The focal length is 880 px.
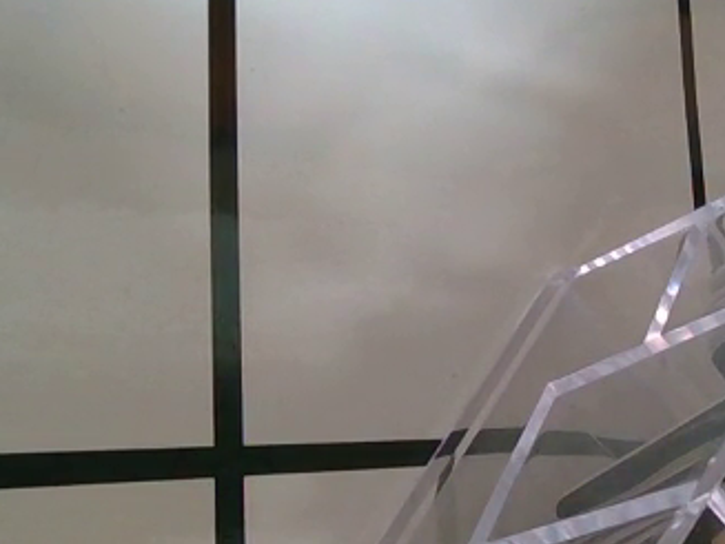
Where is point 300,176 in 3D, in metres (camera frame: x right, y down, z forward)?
(-0.008, -0.013, 0.130)

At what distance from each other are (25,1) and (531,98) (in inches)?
3.16

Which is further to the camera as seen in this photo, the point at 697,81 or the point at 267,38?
the point at 697,81

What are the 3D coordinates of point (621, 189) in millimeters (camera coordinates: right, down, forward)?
(49, -16, 163)

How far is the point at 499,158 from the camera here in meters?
0.149

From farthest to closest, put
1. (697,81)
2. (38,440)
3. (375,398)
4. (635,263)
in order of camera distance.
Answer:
(697,81) > (635,263) > (375,398) > (38,440)

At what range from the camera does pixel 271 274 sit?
124mm

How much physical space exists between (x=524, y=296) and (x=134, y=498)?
0.070m

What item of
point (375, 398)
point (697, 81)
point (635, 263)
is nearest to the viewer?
point (375, 398)

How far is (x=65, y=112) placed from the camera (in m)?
0.116

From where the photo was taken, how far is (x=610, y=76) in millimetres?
167

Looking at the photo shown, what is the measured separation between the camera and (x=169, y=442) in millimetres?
113

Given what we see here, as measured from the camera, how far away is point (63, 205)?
0.113 m

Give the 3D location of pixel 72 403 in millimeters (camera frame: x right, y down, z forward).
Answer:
(-34, 16, 109)

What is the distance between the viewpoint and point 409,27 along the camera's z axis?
145mm

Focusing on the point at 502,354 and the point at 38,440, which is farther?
the point at 502,354

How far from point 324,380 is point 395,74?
50 millimetres

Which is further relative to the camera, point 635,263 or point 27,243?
point 635,263

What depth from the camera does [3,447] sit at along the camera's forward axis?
10.4cm

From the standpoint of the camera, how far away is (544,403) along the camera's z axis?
13.5 cm

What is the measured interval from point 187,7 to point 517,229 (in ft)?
0.200
